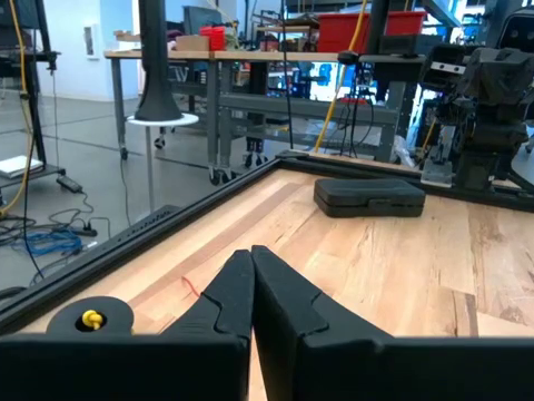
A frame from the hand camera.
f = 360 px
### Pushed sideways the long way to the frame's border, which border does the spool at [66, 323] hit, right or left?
right

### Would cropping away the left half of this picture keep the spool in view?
no

